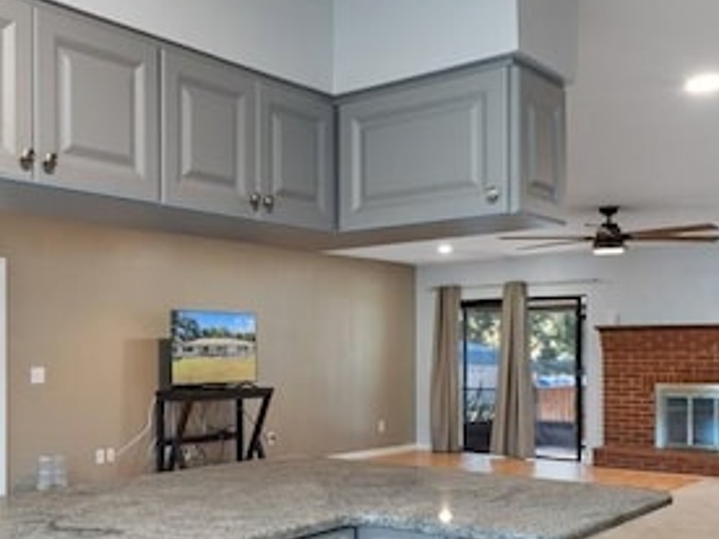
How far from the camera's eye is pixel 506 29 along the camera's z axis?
95.5 inches

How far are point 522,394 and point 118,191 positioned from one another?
8.94 metres

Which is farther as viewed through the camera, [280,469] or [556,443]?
[556,443]

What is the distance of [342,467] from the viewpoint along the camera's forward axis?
292 cm

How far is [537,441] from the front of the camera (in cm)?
1065

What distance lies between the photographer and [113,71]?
2.00m

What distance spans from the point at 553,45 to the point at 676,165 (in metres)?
3.59

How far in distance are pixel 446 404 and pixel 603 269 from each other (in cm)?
237

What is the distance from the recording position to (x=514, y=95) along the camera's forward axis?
7.86 feet

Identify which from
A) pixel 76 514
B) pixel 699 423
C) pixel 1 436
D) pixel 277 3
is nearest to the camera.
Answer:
pixel 76 514

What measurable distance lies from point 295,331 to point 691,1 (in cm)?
607

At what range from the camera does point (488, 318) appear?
36.3ft

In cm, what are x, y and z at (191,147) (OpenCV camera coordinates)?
(-44, -32, 218)

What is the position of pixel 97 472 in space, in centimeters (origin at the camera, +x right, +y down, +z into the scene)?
(-209, 163, 637)

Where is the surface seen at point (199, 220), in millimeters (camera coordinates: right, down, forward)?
(-447, -137, 2303)

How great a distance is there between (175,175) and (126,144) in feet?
0.54

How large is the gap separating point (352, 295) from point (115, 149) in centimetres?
800

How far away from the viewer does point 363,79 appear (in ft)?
8.71

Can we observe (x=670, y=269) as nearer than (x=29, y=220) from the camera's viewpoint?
No

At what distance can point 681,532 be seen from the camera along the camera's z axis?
638 centimetres

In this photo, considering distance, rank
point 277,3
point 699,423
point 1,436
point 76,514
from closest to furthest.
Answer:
point 76,514 < point 277,3 < point 1,436 < point 699,423

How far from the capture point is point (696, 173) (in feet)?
20.2

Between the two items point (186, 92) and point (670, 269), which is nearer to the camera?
point (186, 92)
